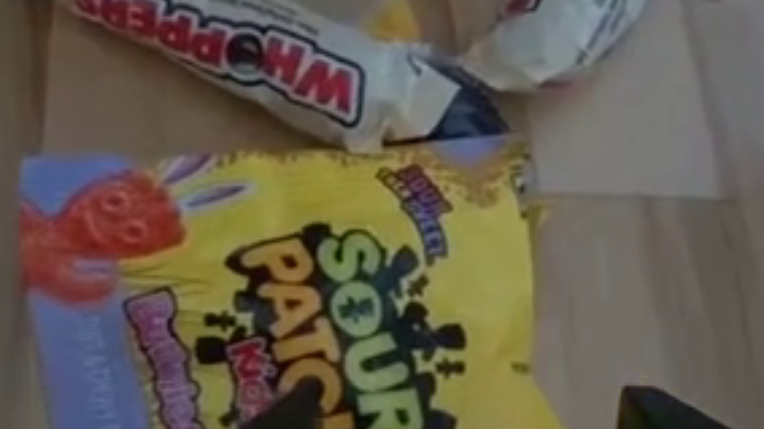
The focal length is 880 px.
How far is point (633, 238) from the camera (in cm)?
17.3
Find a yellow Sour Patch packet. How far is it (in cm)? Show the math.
Pixel: (241, 273)
Edge pixels: (50, 391), (530, 371)
Apparent span = √((530 − 50)² + (391 − 371)²) = 480 px
Actual span ≈ 7.6 cm
Depth = focal length × actual span ÷ apparent span = 880 × 7.6 ÷ 480 = 13.9 cm
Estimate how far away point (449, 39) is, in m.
0.181
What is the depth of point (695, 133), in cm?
18.6
